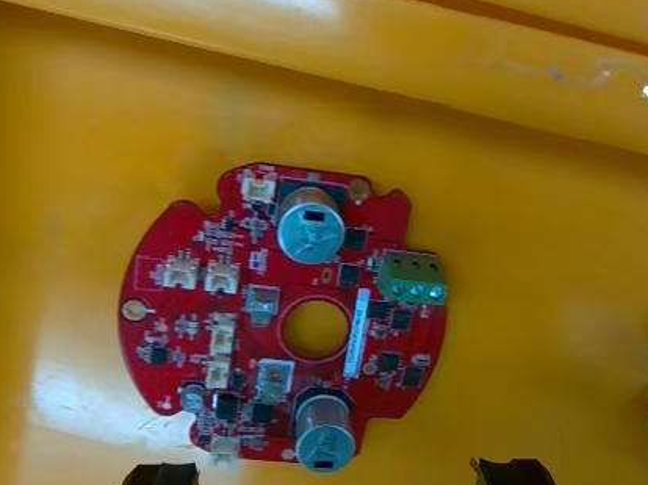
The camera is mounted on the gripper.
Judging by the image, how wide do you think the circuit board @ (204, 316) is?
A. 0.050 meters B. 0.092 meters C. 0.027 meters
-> B. 0.092 meters
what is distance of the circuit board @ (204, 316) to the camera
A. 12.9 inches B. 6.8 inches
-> B. 6.8 inches
